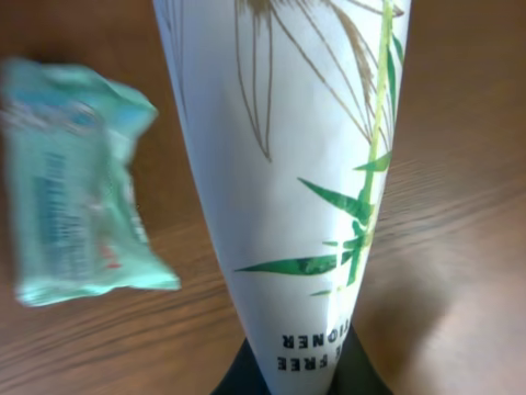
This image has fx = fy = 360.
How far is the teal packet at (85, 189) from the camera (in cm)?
19.0
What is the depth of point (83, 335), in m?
0.229
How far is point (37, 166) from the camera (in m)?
0.175
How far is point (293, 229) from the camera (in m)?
0.064
